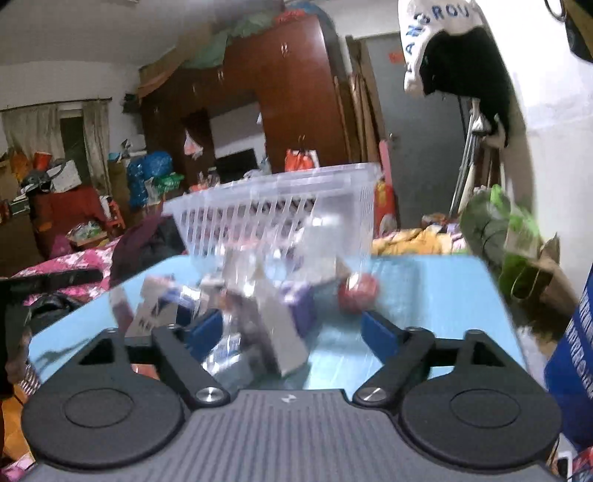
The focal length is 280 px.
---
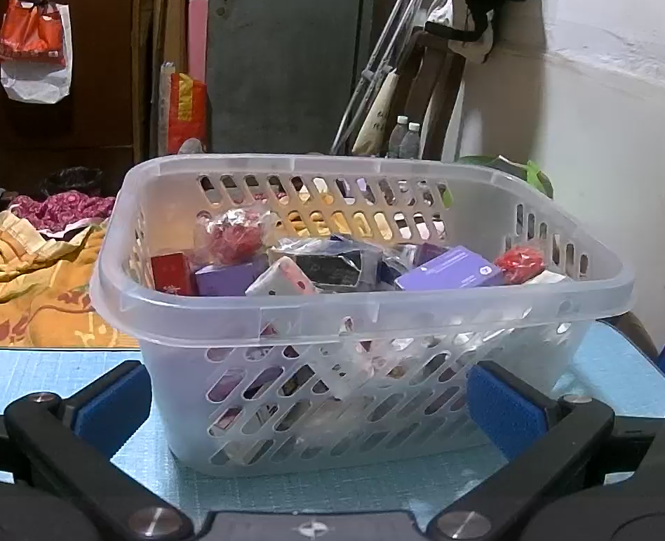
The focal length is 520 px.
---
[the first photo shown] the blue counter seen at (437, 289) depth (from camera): 10.5 inches
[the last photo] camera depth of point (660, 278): 31.6 inches
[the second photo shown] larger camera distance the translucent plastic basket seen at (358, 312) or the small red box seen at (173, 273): The small red box
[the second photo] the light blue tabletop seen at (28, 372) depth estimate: 12.2 inches
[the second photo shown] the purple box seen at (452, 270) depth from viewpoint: 12.0 inches
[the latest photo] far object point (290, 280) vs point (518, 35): Point (518, 35)
